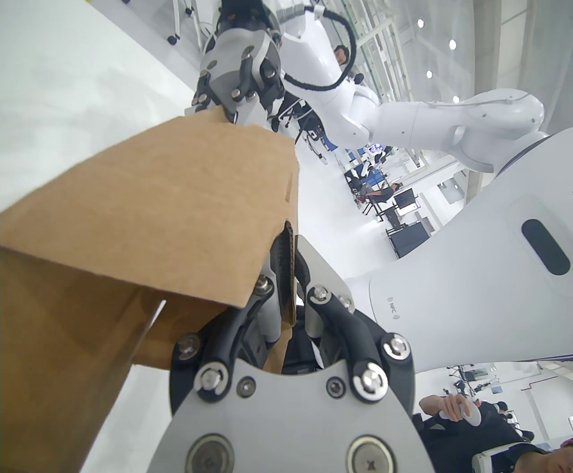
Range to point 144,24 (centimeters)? Depth: 149.3 centimeters.
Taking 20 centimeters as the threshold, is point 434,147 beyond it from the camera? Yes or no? yes
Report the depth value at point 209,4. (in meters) It's roughly 2.570 meters from the lens.
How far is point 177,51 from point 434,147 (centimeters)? About 228.0 centimeters apart.
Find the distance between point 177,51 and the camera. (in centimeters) The depth is 170.5 centimeters.
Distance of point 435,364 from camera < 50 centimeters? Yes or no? yes
